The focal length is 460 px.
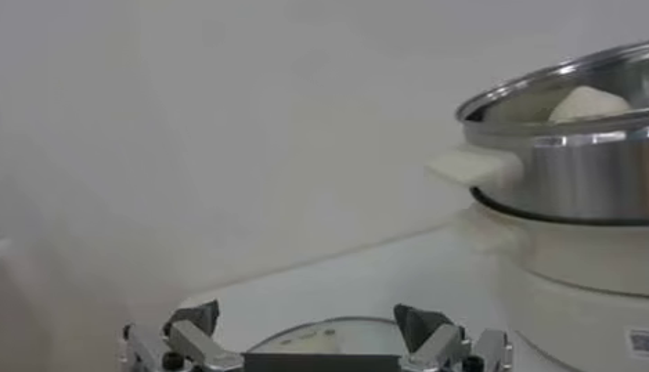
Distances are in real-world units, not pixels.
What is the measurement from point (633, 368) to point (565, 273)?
81 mm

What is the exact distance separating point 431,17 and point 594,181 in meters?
0.409

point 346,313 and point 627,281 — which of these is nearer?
point 627,281

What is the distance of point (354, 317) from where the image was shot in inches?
22.05

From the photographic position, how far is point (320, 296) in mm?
633

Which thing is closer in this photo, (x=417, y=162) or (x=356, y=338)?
(x=356, y=338)

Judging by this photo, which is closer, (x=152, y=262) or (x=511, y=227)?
(x=511, y=227)

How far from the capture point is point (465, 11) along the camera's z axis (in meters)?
0.646

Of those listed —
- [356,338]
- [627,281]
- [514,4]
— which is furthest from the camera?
[514,4]

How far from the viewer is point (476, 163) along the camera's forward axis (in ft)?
1.193

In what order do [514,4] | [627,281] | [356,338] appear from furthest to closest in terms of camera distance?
[514,4]
[356,338]
[627,281]

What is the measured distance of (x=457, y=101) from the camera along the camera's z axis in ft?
2.241

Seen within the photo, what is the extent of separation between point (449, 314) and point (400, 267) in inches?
5.35

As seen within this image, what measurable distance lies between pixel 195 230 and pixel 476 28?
1.720 ft

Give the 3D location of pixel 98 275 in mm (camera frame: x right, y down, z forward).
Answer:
(-399, 159, 771)

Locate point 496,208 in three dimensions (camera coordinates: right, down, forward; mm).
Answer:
(142, 19, 389)

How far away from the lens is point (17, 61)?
26.48 inches

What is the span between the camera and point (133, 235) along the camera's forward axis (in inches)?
29.49

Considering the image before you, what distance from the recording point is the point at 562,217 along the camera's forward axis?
0.337 metres

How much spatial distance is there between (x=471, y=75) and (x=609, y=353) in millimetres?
428

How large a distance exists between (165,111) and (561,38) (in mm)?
579

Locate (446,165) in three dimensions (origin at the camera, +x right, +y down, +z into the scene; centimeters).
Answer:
(9.9, -1.7, 38.4)

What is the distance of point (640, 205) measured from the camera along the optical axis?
11.78 inches
